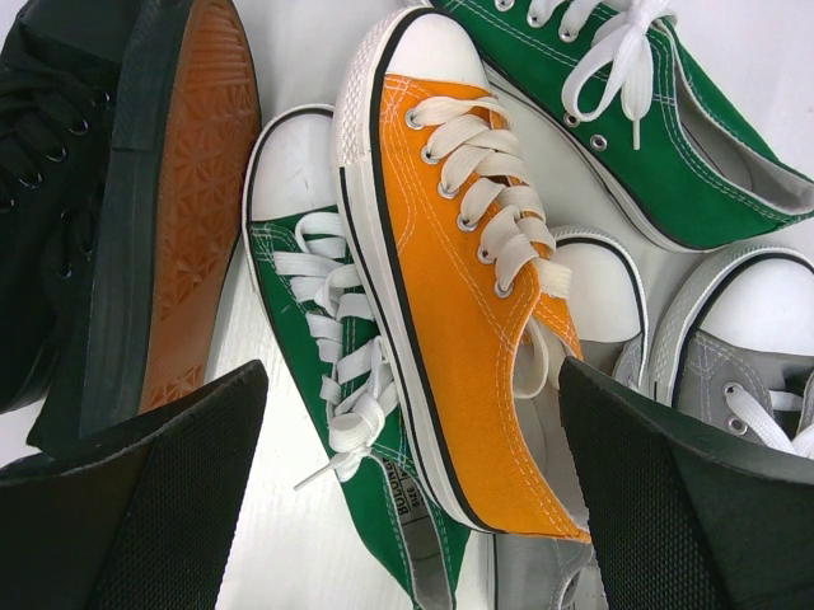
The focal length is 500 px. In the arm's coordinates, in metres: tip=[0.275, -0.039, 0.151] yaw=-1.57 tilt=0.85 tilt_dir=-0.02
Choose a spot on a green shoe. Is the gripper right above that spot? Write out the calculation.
Green shoe: pixel (702, 184)
Where the gripper would land: (408, 346)
Error right in the image ~ 0.137 m
Error up in the image ~ 0.071 m
Image right, in the arm's axes = (cos(yaw), sin(yaw)) = (cos(-1.57), sin(-1.57)) = (0.001, -1.000)
Image up, in the arm's axes = (-sin(yaw), cos(yaw)) = (1.000, 0.001)
Move = error right * image right + error up * image up = 0.137 * (0.001, -1.000) + 0.071 * (1.000, 0.001) = (0.071, -0.137) m
Target = tip + move = (0.275, -0.039) + (0.071, -0.137) = (0.346, -0.176) m
Length of the move = sqrt(0.071**2 + (-0.137)**2) = 0.154 m
Lined up (within 0.02 m)? 0.154 >= 0.02, so no
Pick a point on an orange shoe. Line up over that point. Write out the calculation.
Orange shoe: pixel (450, 240)
Where the gripper would land: (408, 346)
Error right in the image ~ 0.018 m
Error up in the image ~ 0.044 m
Image right, in the arm's axes = (cos(yaw), sin(yaw)) = (cos(-1.57), sin(-1.57)) = (0.001, -1.000)
Image up, in the arm's axes = (-sin(yaw), cos(yaw)) = (1.000, 0.001)
Move = error right * image right + error up * image up = 0.018 * (0.001, -1.000) + 0.044 * (1.000, 0.001) = (0.044, -0.018) m
Target = tip + move = (0.275, -0.039) + (0.044, -0.018) = (0.319, -0.057) m
Length of the move = sqrt(0.044**2 + (-0.018)**2) = 0.048 m
Already lined up (within 0.02 m)? 0.048 >= 0.02, so no
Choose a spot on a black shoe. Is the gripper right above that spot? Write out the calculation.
Black shoe: pixel (187, 107)
Where the gripper would land: (408, 346)
Error right in the image ~ -0.089 m
Error up in the image ~ 0.099 m
Image right, in the arm's axes = (cos(yaw), sin(yaw)) = (cos(-1.57), sin(-1.57)) = (0.001, -1.000)
Image up, in the arm's axes = (-sin(yaw), cos(yaw)) = (1.000, 0.001)
Move = error right * image right + error up * image up = -0.089 * (0.001, -1.000) + 0.099 * (1.000, 0.001) = (0.099, 0.089) m
Target = tip + move = (0.275, -0.039) + (0.099, 0.089) = (0.374, 0.050) m
Length of the move = sqrt(0.099**2 + 0.089**2) = 0.133 m
Lined up (within 0.02 m)? 0.133 >= 0.02, so no
